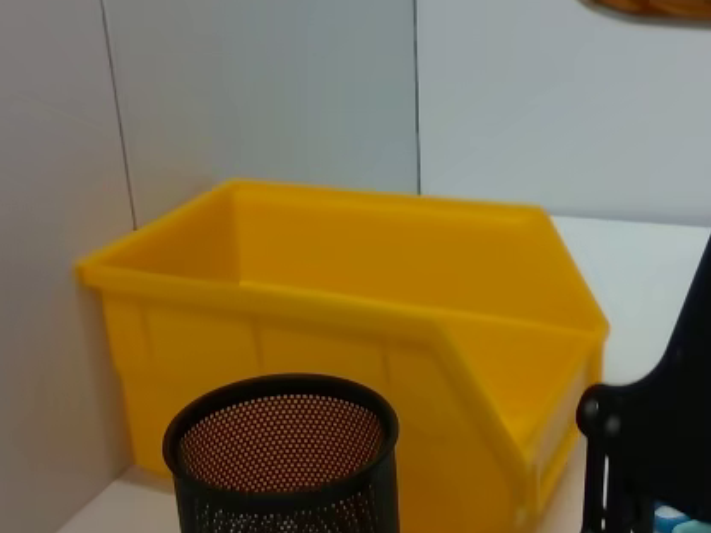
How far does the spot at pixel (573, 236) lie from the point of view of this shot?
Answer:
The estimated depth of the spot at pixel (573, 236) from the camera is 0.812 metres.
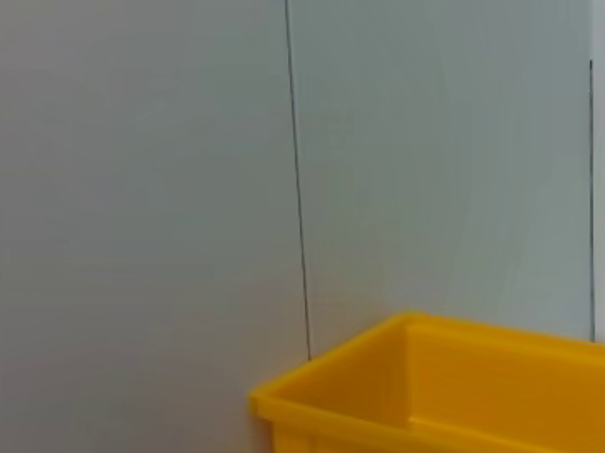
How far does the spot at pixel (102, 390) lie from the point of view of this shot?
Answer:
The estimated depth of the spot at pixel (102, 390) from the camera is 0.398 metres.
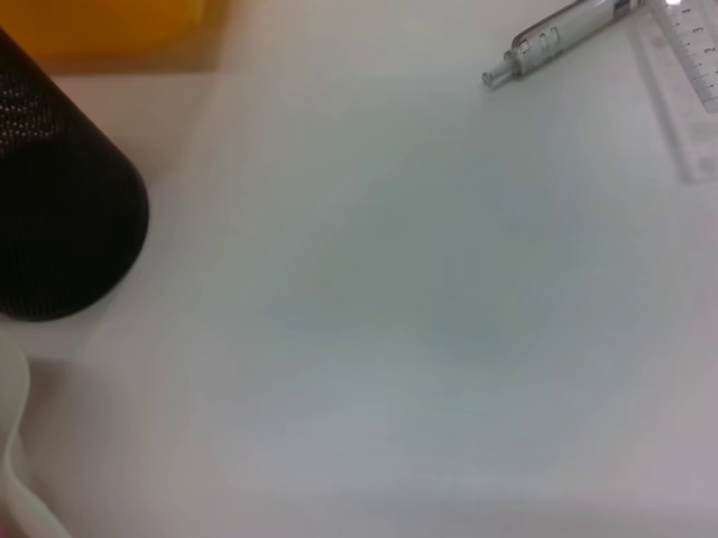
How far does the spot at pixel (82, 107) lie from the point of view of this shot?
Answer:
The estimated depth of the spot at pixel (82, 107) from the camera is 0.298 metres.
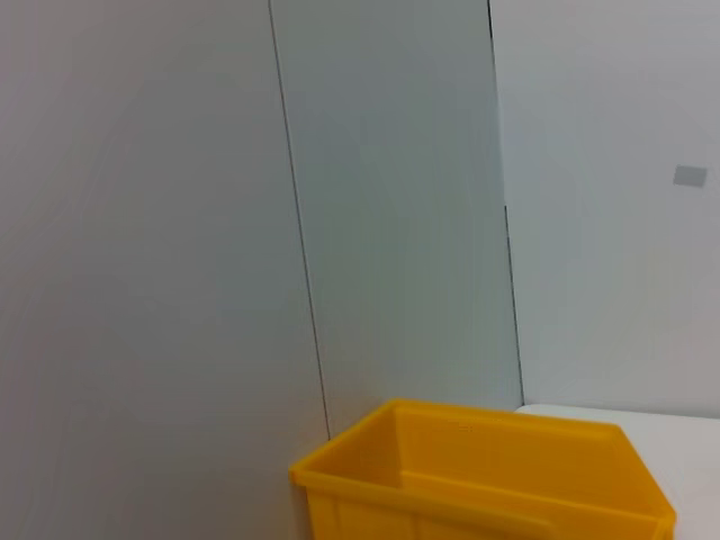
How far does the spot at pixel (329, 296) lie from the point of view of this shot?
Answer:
The estimated depth of the spot at pixel (329, 296) from the camera is 0.506 metres.
